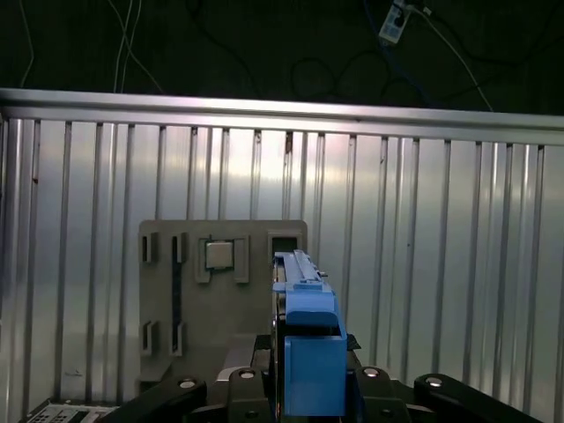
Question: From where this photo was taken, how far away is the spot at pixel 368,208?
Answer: 0.442m

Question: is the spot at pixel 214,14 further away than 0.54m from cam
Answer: Yes

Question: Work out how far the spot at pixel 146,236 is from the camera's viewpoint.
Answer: 0.410m

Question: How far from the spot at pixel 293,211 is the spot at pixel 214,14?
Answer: 1.132m

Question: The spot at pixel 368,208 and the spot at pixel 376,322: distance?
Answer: 0.145m

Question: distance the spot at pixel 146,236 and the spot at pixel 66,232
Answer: 0.122m

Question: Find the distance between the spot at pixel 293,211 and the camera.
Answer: 0.441m

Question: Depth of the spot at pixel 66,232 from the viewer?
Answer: 0.444m

